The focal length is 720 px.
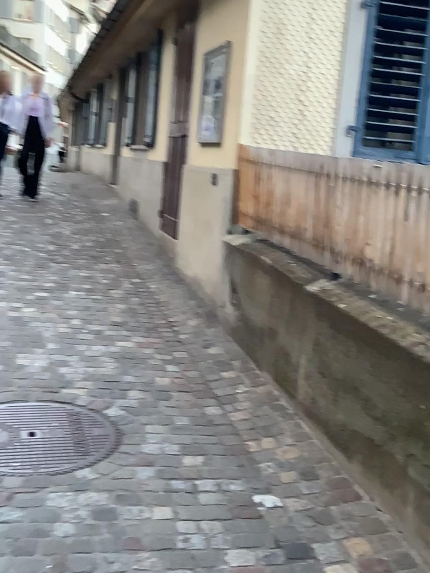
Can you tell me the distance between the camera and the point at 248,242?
4585 millimetres

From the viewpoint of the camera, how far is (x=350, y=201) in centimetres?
330

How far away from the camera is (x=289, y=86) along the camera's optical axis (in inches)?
191

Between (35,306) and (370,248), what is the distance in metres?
2.67

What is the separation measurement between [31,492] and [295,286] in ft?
5.43

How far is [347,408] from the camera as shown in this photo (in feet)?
10.2

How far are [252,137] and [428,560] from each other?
3.11 meters

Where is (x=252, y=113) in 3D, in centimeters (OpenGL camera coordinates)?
(25, 117, -480)

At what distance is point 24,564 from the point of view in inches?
89.8

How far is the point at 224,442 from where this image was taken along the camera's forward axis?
3.25m

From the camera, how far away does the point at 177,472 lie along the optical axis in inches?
116

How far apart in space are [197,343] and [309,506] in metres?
1.94

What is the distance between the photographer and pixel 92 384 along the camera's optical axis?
3.78 metres

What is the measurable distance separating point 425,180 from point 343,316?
0.74 m

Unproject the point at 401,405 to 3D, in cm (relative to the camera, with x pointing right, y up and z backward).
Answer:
(69, -44, -266)

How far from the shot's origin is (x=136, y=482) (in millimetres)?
2825

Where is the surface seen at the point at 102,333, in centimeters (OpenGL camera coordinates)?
(-70, -29, -461)
